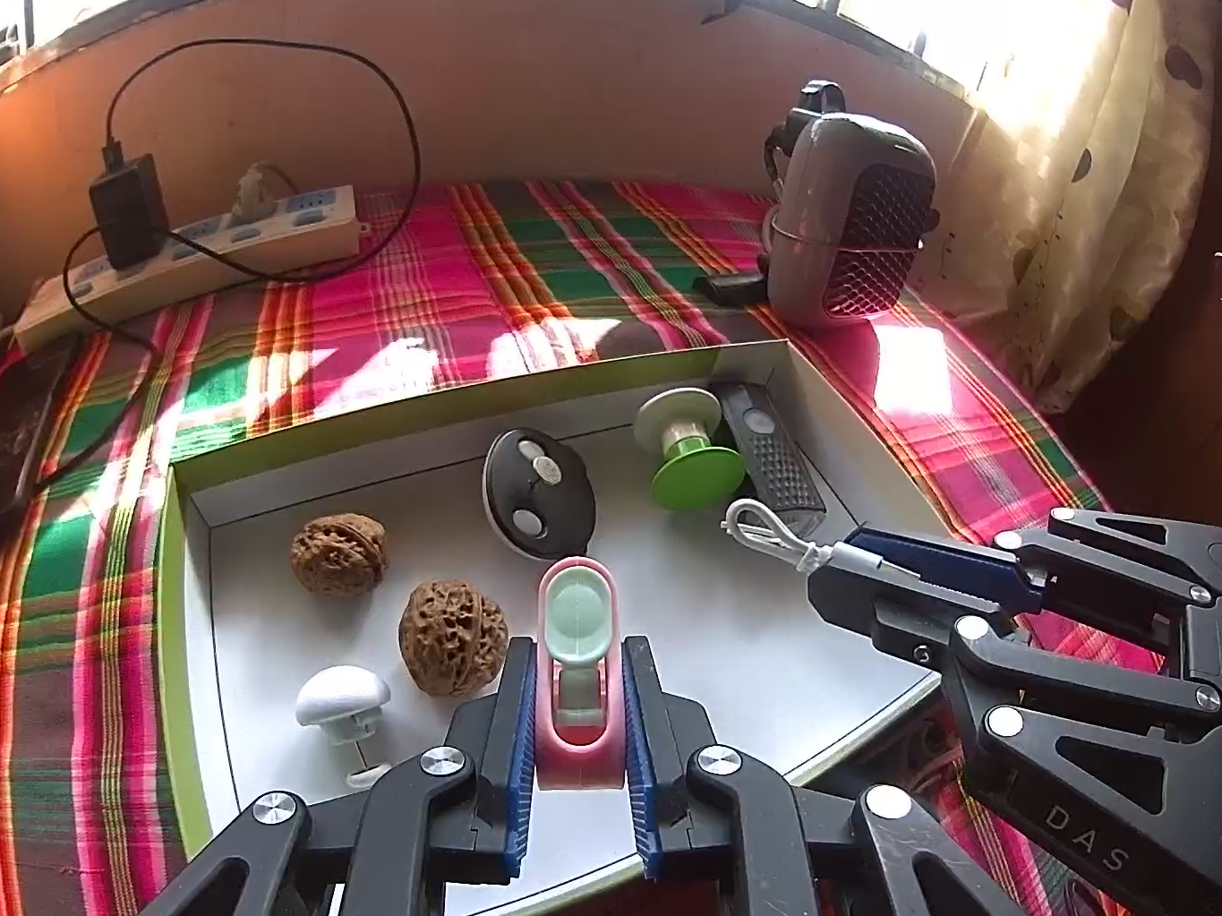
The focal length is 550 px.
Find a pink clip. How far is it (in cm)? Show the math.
Pixel: (577, 634)
Edge pixels: (537, 672), (621, 672)
Size in the image = 621 − 537 = 84 px
True size ≈ 1.7 cm
Distance = focal length × true size / size in the image = 550 × 1.7 / 84 = 11.1 cm
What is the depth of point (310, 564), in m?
0.14
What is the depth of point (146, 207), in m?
0.22
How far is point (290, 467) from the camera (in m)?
0.16
